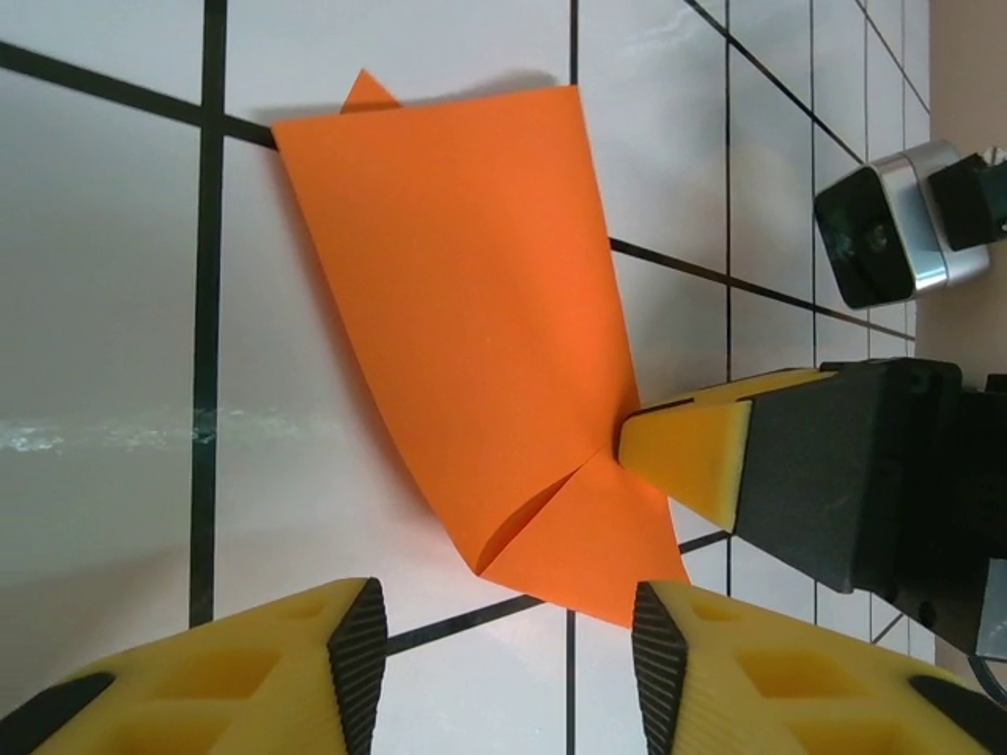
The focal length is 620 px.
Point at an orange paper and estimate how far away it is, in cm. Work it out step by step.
Position in the image: (457, 224)
Endpoints: (424, 107), (533, 594)
Span in the image = sqrt((533 - 424)^2 + (594 - 107)^2) = 499 px
Actual span ≈ 11.9 cm
Distance = focal length * actual span / span in the image = 620 * 11.9 / 499 = 14.8 cm
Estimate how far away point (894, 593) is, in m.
0.165
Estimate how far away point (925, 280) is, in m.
0.174
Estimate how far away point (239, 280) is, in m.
0.110
